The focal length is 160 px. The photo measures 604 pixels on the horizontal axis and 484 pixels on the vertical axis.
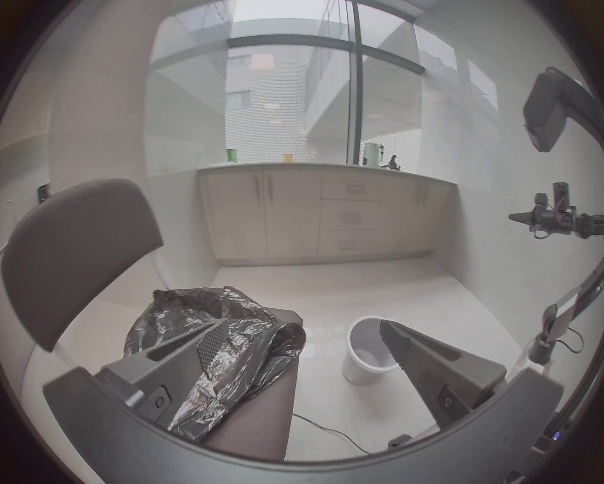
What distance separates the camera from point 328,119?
1285mm

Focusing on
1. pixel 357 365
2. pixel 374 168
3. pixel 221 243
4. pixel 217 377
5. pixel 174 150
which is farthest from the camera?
pixel 221 243

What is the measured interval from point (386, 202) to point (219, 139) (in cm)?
142.2

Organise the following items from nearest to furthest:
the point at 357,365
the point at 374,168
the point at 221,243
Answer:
the point at 357,365
the point at 374,168
the point at 221,243

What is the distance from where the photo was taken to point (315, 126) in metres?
1.307

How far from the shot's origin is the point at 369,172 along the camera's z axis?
99.3 cm

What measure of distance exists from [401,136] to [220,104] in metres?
1.777

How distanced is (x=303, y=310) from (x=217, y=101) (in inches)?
66.03

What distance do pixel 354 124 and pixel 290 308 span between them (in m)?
1.556

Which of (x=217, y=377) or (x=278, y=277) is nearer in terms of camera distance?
(x=217, y=377)

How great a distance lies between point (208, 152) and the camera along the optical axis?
0.980m

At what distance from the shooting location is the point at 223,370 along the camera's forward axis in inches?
8.88

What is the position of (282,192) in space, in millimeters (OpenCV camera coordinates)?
(-123, -316, 1010)

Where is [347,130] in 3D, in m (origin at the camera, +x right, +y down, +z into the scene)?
(0.443, -1.066, 1.337)

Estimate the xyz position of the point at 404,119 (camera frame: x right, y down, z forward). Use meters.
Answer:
(1.101, -1.300, 1.296)

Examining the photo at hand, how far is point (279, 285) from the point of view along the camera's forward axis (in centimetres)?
112.0

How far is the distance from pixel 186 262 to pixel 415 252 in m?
1.847

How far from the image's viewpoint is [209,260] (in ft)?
3.479

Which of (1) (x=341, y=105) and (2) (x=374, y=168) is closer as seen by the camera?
(2) (x=374, y=168)

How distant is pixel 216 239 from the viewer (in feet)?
3.644

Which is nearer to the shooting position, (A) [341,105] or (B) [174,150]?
(B) [174,150]

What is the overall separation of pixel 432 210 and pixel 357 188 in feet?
2.511

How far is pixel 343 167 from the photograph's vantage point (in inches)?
38.10
